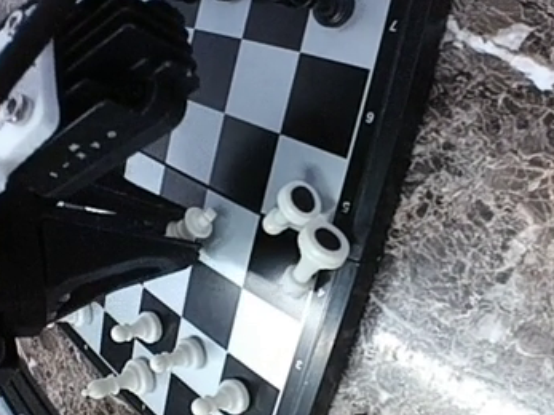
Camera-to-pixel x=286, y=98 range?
About 20.2 centimeters.
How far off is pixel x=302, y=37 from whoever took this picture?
About 19.5 centimeters.
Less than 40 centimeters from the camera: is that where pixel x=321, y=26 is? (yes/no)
Yes.
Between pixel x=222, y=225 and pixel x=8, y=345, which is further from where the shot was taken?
Pixel x=222, y=225.
